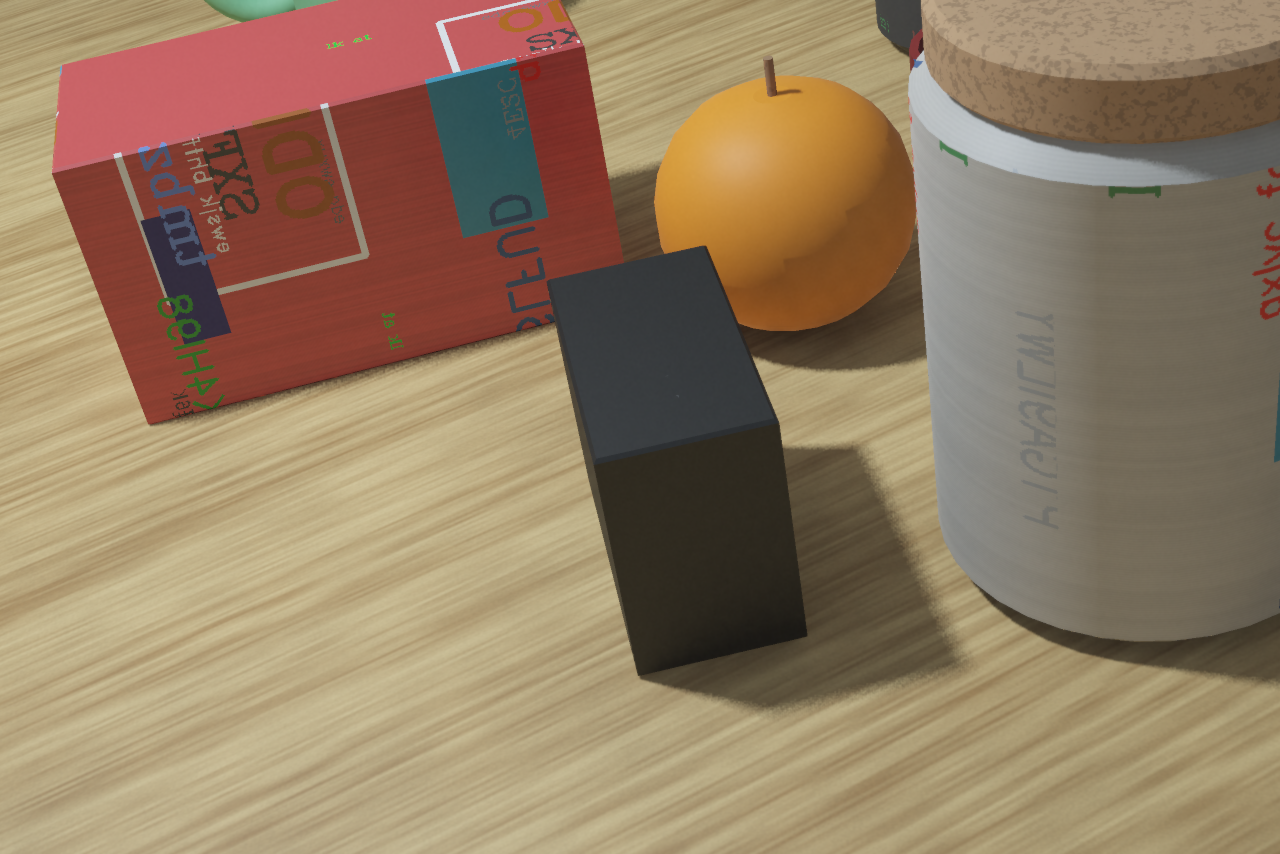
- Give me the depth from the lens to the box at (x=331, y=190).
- Roughly 47.6 cm
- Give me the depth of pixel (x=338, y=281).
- Roughly 49.1 cm
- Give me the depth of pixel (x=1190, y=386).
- Roughly 33.4 cm
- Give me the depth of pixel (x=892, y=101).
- Roughly 59.0 cm
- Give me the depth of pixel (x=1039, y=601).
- Roughly 37.8 cm
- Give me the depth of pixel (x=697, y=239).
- Roughly 46.3 cm
